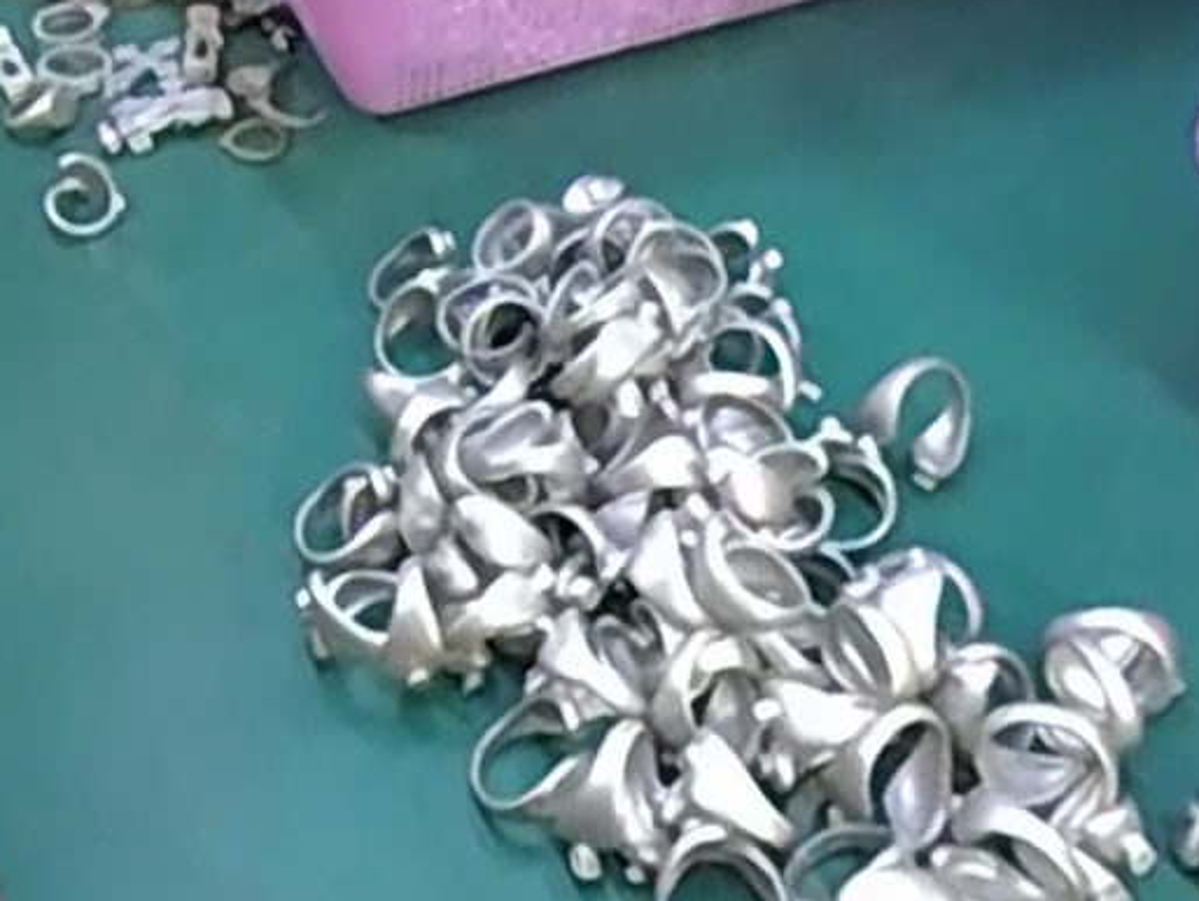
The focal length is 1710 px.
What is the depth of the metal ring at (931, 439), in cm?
40.0
